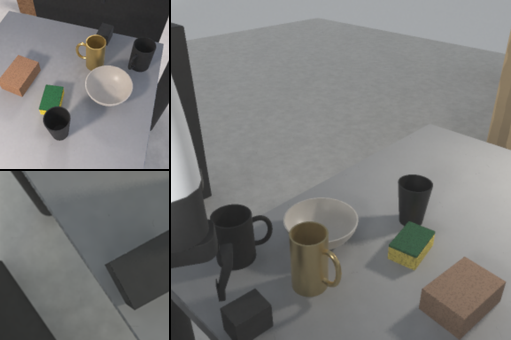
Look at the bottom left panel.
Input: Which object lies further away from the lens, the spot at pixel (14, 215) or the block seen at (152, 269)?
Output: spot at pixel (14, 215)
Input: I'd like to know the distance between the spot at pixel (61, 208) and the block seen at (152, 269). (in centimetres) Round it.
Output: 12
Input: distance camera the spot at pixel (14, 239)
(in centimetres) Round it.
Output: 94
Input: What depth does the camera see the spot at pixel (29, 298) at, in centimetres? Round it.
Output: 93
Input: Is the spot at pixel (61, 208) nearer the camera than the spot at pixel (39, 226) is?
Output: Yes.
